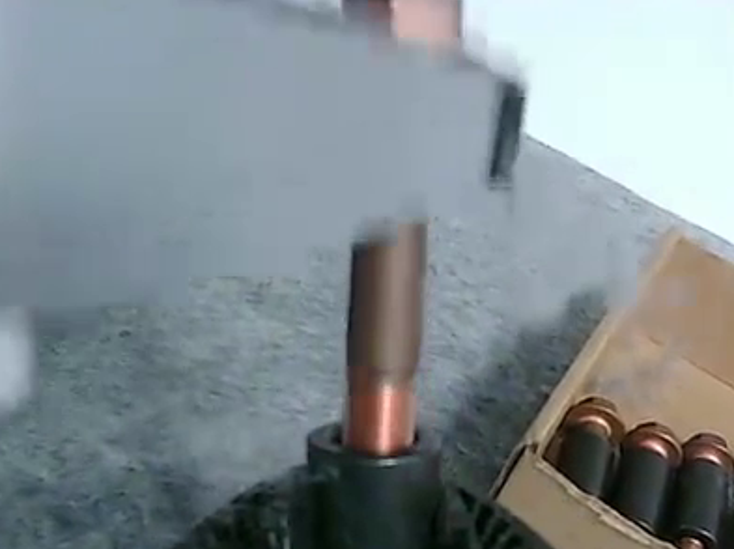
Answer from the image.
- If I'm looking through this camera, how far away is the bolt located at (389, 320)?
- 10.9 centimetres.
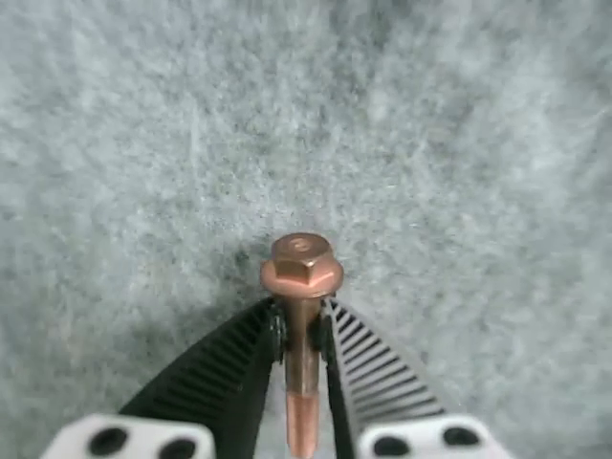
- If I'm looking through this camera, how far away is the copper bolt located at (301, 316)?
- 12.1 centimetres.
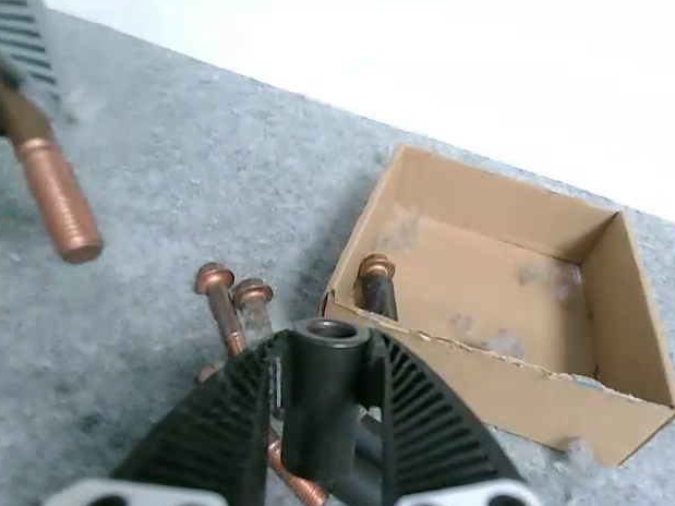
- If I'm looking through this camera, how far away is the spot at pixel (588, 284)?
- 31.1 centimetres.
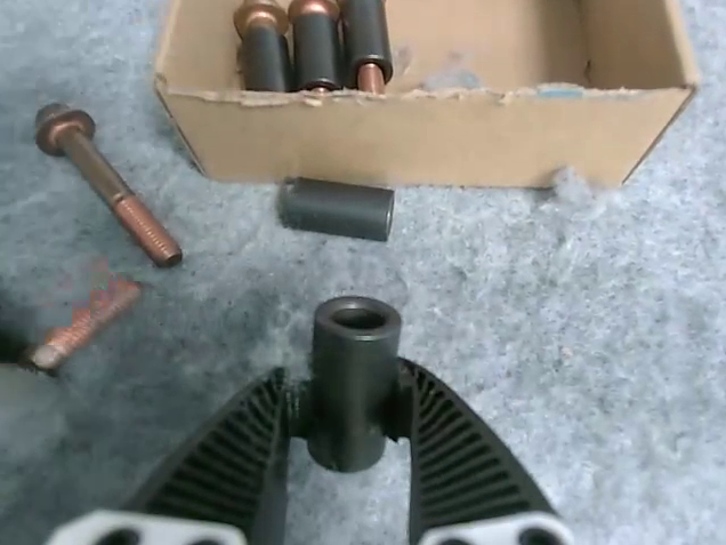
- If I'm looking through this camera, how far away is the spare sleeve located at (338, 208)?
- 16.6 centimetres.
